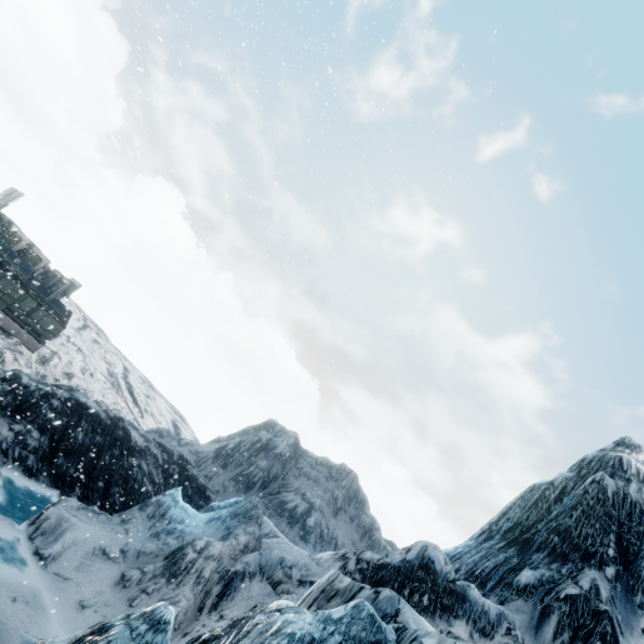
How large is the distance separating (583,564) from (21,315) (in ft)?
107

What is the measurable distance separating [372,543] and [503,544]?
65.8 ft

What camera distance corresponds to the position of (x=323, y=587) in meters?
7.95

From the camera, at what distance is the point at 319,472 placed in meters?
38.2

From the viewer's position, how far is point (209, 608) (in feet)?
37.1

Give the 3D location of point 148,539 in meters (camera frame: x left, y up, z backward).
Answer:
(5.69, -7.05, -13.36)

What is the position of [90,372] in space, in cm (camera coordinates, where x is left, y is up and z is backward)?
(2252, -477, -3871)

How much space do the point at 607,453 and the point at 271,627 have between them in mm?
22067

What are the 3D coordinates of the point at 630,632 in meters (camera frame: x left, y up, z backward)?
(-10.55, -10.57, -14.61)

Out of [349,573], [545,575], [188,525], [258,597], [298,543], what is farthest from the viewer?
[298,543]

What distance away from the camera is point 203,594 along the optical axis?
37.7 ft

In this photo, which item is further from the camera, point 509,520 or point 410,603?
point 509,520

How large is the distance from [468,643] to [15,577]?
13.0m

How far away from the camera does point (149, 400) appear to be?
55.0 metres

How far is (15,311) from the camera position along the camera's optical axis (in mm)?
25142

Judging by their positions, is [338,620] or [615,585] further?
[615,585]

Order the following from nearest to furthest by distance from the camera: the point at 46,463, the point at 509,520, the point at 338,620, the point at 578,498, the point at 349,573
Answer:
the point at 338,620
the point at 349,573
the point at 46,463
the point at 578,498
the point at 509,520

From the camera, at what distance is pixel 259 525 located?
14.5 metres

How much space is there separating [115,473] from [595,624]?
1998cm

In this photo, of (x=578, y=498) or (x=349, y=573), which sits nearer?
(x=349, y=573)

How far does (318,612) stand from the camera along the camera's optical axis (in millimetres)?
6287

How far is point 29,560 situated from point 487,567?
16629mm

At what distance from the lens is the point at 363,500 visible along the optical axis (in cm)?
3876
